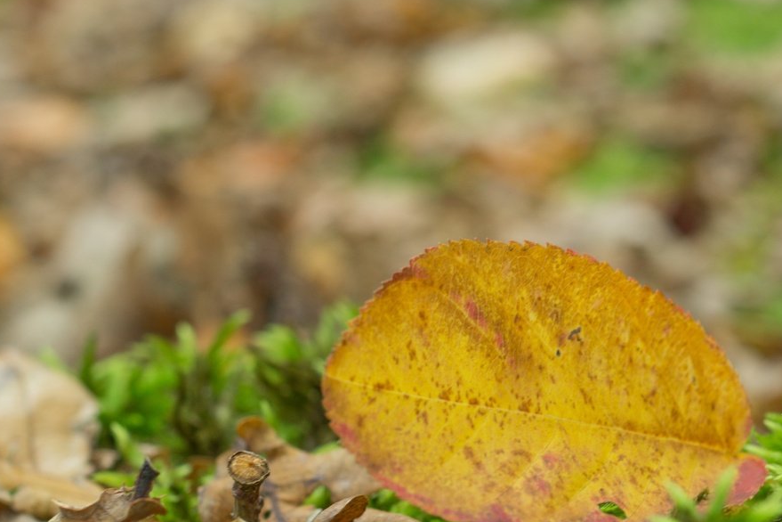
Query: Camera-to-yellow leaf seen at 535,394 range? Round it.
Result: The camera is 16 cm from the yellow leaf seen at 535,394.
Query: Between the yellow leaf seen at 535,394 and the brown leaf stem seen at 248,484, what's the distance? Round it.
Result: The distance is about 3 cm.
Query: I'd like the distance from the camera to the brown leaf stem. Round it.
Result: It's about 16 cm away.
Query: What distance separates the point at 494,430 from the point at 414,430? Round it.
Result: It's about 1 cm.
